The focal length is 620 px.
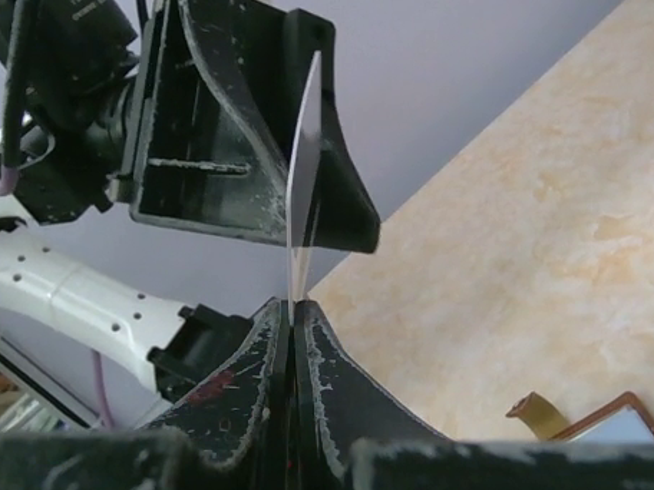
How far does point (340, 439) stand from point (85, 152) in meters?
0.315

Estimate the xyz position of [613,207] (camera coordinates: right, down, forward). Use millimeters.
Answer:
(232, -31, 508)

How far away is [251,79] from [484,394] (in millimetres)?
307

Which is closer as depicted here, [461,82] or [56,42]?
[56,42]

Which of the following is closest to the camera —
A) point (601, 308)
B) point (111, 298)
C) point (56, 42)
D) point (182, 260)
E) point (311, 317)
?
point (311, 317)

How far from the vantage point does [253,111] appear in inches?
8.31

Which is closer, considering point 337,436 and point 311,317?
point 337,436

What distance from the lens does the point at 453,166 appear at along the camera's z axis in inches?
30.37

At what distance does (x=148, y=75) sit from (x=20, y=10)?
82mm

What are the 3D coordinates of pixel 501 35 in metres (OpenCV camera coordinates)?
(0.233, -0.282, 0.827)

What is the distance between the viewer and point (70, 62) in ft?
0.970

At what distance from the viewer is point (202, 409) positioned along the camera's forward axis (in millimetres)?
83

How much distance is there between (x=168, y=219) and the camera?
0.745 ft

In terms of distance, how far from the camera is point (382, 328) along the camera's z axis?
0.615 m

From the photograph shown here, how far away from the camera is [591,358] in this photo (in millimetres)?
412

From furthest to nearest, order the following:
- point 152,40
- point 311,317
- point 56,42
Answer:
point 56,42
point 152,40
point 311,317

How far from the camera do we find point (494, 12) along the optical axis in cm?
81.7

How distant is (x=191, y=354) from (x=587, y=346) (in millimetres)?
293

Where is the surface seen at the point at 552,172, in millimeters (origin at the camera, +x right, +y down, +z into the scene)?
(220, -71, 609)

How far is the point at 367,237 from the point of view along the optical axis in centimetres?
20.6

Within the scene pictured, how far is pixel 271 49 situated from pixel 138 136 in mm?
66

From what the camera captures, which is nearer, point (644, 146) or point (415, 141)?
point (644, 146)
